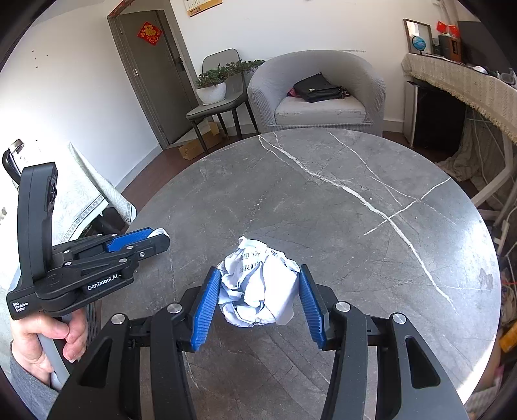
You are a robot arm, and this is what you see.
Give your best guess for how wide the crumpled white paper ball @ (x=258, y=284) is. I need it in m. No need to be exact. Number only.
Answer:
0.04
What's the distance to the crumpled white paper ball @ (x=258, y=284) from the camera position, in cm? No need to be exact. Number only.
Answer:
10
